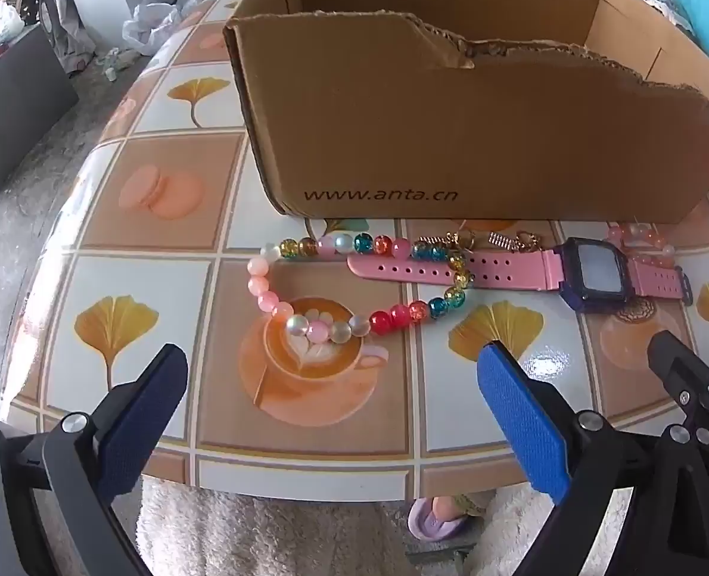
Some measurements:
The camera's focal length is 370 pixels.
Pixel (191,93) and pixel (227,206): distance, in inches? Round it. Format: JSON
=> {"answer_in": 5}
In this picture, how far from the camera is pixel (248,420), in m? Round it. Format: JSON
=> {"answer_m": 0.15}
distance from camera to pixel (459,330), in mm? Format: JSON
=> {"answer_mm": 167}
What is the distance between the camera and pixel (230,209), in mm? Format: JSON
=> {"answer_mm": 194}
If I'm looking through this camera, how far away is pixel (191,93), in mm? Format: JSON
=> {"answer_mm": 241}
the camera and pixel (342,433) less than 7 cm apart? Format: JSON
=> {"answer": false}
